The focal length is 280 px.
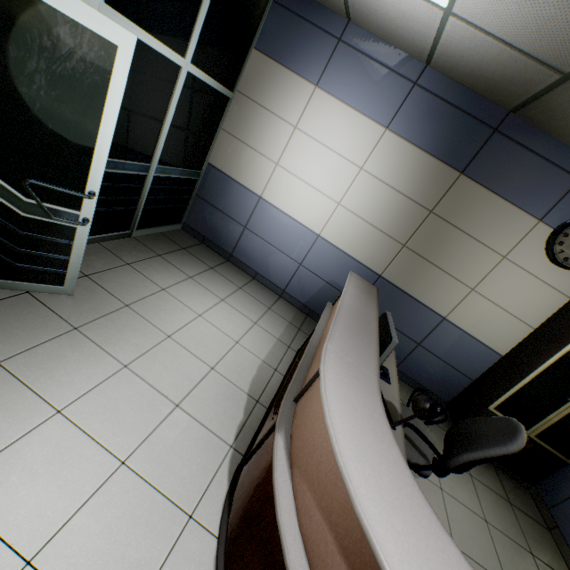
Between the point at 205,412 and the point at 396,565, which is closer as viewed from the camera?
the point at 396,565

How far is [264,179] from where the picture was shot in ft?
13.0

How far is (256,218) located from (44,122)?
266 centimetres

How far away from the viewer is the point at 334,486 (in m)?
1.04

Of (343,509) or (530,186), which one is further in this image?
(530,186)

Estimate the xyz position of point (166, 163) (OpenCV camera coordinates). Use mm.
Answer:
(-1428, -1471, 3449)

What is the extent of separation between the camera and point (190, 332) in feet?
9.21

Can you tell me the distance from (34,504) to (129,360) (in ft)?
3.22

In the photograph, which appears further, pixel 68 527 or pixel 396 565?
pixel 68 527

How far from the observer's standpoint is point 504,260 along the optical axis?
3396 millimetres

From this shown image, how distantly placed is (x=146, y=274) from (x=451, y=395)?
4.37m

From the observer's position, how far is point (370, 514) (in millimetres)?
848

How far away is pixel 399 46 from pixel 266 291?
3294 millimetres

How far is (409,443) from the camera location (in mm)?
2184

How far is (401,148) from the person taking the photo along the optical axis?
3.38 meters

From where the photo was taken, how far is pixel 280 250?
419cm

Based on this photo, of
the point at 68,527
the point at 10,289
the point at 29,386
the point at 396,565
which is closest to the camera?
the point at 396,565

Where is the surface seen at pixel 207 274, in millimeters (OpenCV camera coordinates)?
(-1048, -138, 3834)

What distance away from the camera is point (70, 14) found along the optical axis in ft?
4.88

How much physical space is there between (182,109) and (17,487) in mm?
3423

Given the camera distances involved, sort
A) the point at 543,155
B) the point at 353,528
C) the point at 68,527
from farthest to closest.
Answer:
the point at 543,155, the point at 68,527, the point at 353,528

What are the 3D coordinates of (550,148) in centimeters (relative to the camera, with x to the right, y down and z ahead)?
(278, -143, 298)

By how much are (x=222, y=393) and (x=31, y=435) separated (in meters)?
1.22
